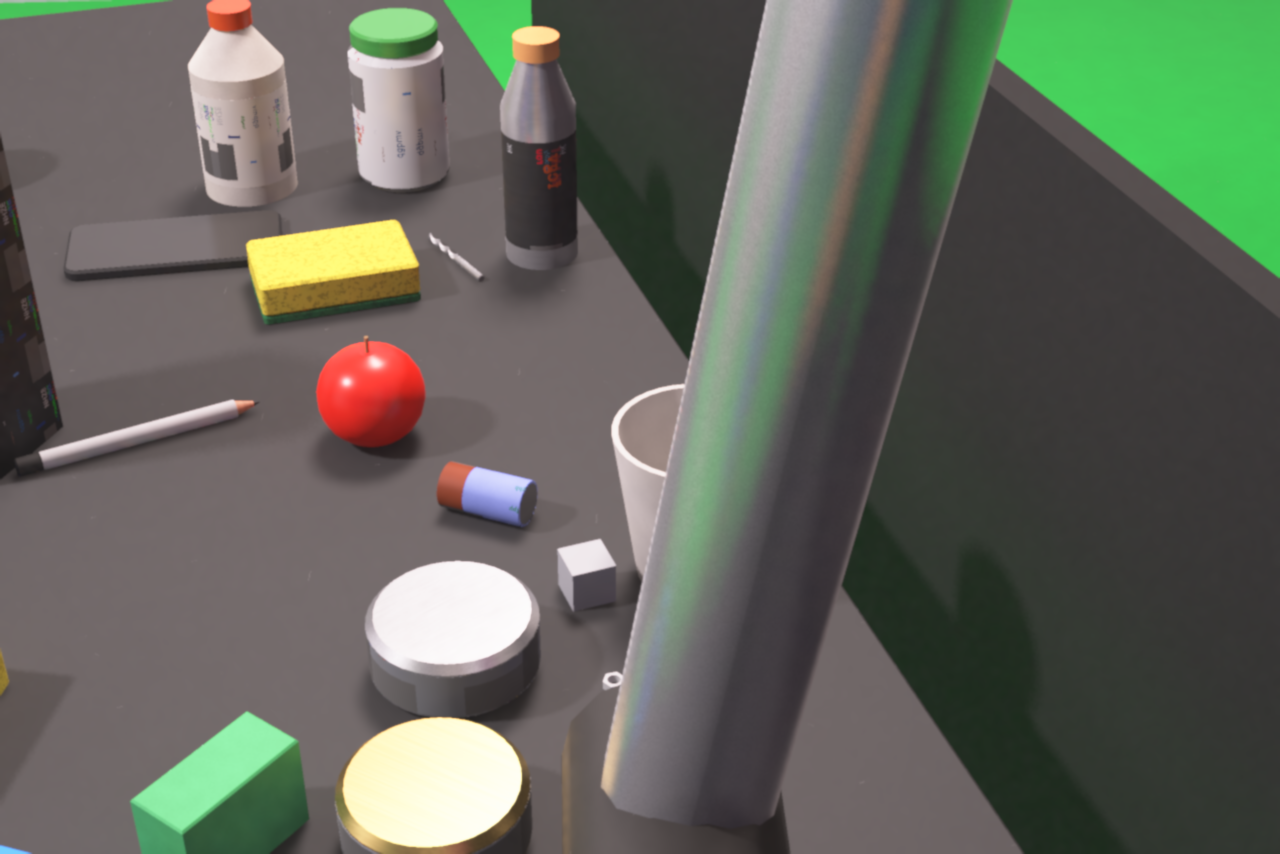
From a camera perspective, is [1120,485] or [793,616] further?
[1120,485]

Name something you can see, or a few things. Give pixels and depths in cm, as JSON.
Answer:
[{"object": "can", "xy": [435, 792], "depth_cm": 76.8}, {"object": "bottle", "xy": [242, 111], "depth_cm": 125.6}]

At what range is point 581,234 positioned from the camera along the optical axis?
49.76 inches

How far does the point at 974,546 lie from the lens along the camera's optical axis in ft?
3.369

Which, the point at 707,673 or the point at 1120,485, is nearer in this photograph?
the point at 707,673

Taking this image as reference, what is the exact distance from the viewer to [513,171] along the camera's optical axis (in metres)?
1.186

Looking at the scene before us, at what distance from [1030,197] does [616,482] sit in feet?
0.931

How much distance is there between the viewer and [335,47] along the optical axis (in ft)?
5.072

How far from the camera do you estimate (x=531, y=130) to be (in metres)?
1.163

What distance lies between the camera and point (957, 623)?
1068 mm

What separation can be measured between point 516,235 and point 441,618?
415mm

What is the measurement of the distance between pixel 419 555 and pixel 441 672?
0.444 feet

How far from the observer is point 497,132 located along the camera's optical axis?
140.4 centimetres

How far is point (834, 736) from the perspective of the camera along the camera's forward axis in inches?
33.34

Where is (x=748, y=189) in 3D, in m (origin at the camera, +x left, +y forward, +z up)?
(-0.031, 0.502, 0.067)

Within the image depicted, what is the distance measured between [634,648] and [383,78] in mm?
751

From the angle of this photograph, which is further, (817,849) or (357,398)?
(357,398)

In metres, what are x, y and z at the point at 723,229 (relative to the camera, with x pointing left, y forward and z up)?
(-0.024, 0.518, 0.058)
